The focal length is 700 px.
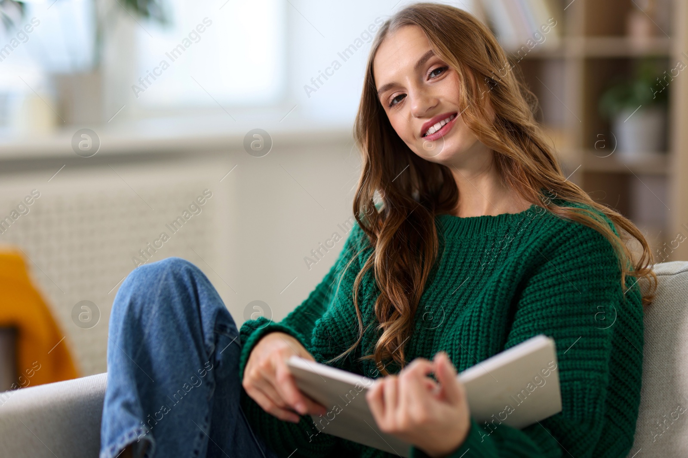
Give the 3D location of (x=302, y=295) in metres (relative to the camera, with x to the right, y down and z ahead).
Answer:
(-0.17, 0.27, 2.84)

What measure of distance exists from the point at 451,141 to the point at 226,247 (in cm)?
151

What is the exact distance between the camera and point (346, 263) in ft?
3.95

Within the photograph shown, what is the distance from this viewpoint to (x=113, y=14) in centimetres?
223

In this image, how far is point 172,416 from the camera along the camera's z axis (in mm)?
895

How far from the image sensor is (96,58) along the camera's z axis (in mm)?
2232

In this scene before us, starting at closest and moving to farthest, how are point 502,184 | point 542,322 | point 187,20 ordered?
1. point 542,322
2. point 502,184
3. point 187,20

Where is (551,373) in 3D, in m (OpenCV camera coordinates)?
(0.23, 0.16, 0.77)

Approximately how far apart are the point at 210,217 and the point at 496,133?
1.49m

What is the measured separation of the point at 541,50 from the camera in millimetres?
2855

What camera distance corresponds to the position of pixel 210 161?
248 cm

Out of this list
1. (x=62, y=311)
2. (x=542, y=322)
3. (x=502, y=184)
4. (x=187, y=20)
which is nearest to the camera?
(x=542, y=322)

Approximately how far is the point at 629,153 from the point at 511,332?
6.51 feet

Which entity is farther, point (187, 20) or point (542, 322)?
point (187, 20)

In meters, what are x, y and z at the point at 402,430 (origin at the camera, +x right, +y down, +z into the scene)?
(0.06, 0.20, 0.69)

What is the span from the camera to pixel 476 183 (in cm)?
116

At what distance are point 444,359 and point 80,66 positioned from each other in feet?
6.24

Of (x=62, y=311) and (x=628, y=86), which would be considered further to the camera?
(x=628, y=86)

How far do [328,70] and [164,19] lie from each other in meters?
0.88

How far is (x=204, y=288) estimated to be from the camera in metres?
1.00

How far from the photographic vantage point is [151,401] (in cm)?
92

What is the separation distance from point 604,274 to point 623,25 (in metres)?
2.21
